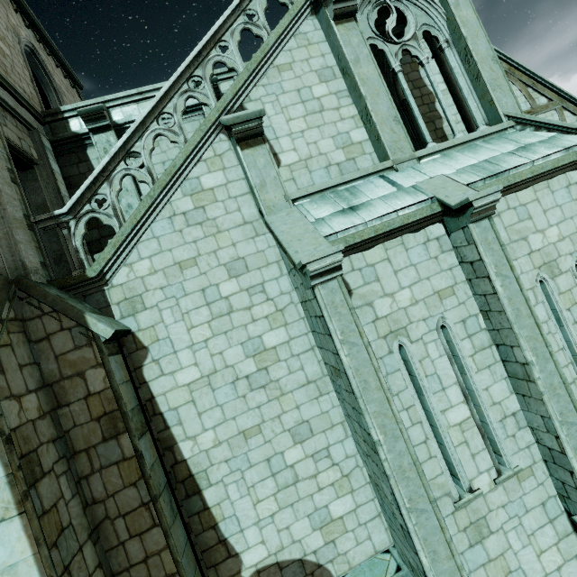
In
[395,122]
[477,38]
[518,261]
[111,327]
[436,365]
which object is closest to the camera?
[111,327]

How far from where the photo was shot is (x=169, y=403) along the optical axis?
18.4 ft

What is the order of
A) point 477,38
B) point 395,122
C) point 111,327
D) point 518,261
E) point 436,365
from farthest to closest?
1. point 477,38
2. point 395,122
3. point 518,261
4. point 436,365
5. point 111,327

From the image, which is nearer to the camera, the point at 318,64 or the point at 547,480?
the point at 547,480

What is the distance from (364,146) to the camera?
6.84m

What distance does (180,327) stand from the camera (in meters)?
5.81

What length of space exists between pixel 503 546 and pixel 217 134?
32.0 ft

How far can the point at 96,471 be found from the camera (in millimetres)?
4703

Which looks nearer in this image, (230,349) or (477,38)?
(230,349)

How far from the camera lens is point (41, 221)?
18.1 feet

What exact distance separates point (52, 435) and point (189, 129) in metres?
8.46

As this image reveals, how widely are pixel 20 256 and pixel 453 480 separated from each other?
349 inches

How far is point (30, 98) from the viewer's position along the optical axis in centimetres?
849

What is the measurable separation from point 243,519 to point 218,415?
2.03 metres

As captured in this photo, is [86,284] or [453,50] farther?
[453,50]

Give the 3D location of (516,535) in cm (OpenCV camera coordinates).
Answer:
(412, 448, 523)

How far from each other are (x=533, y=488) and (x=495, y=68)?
9373 millimetres

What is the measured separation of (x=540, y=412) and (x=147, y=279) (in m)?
7.75

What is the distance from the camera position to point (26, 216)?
5793 mm

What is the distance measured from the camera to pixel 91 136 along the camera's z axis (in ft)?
26.9

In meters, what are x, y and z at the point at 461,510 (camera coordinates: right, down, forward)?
(3.08, 3.96, 5.14)

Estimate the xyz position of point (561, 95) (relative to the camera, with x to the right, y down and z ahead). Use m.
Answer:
(11.14, -7.90, 11.79)

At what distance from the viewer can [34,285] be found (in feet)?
15.9
